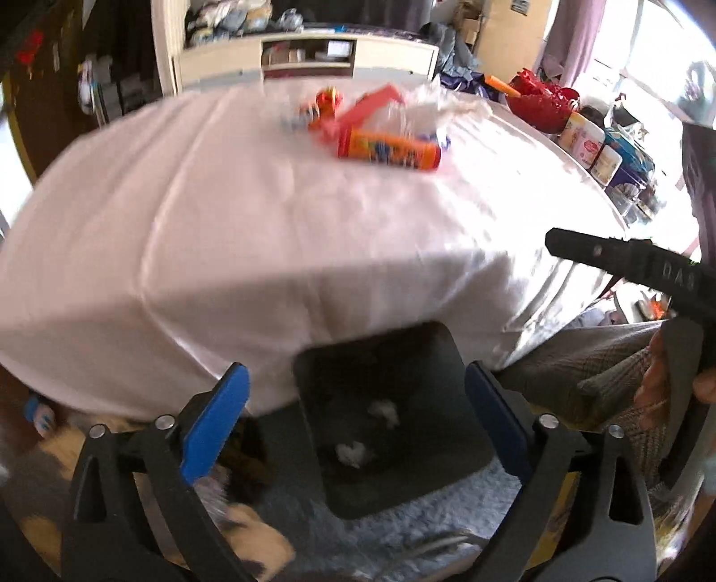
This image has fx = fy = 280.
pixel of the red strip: (372, 105)
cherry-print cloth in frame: N
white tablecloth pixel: (269, 251)
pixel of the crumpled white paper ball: (356, 453)
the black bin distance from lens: 30.8 cm
